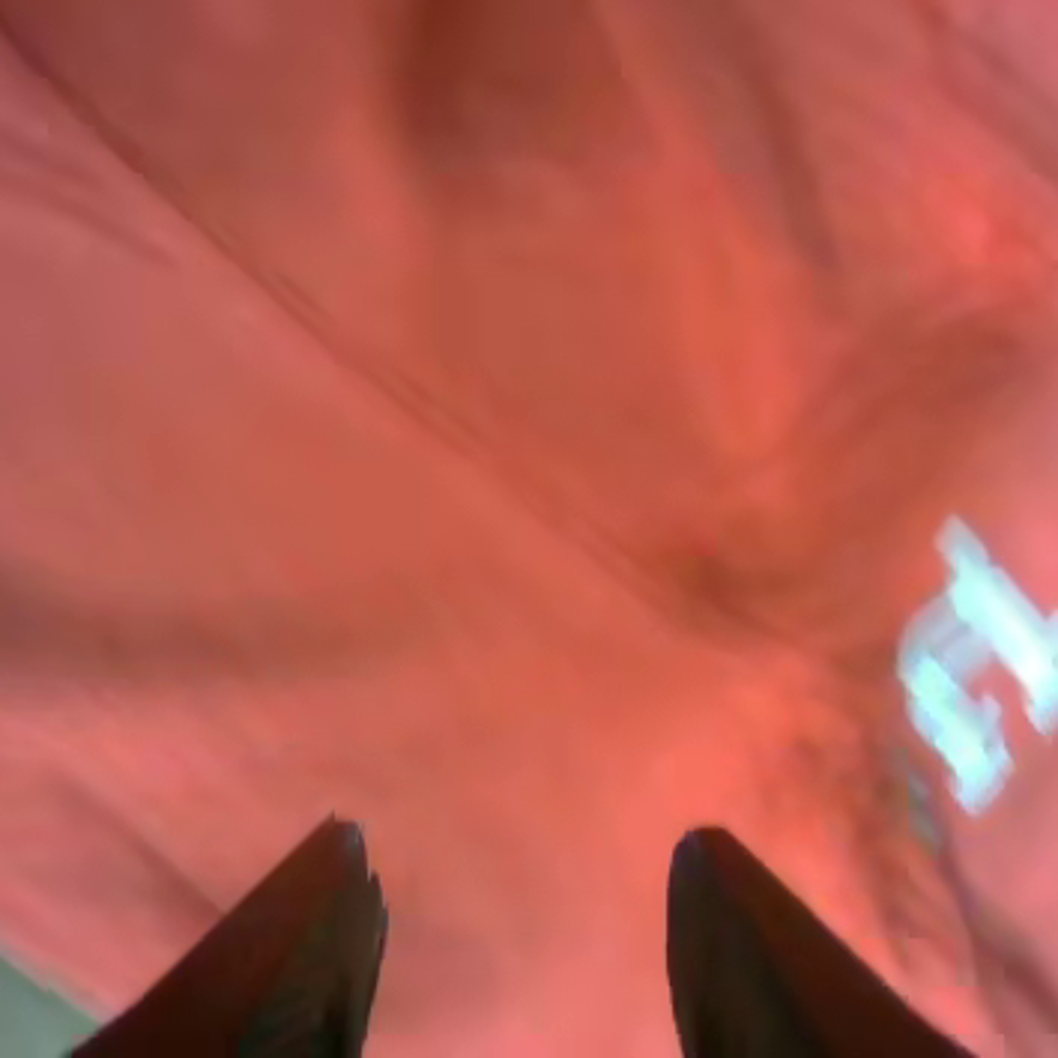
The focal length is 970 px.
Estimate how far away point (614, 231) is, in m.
0.17
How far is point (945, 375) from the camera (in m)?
0.18
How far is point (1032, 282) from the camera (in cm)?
18.2
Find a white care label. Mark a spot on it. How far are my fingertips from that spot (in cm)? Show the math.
Where the fingertips would meet: pixel (515, 873), depth ~ 9.5 cm
White care label: pixel (981, 629), depth ~ 19.0 cm
Forward = object depth - fingertip depth = 19.0 - 9.5 = 9.5 cm
Right of the fingertips ~ 9.2 cm
Down from the fingertips ~ -1.3 cm
Straight-line distance = sqrt(forward**2 + right**2 + down**2) = sqrt(9.5**2 + 9.2**2 + (-1.3)**2) = 13.3 cm
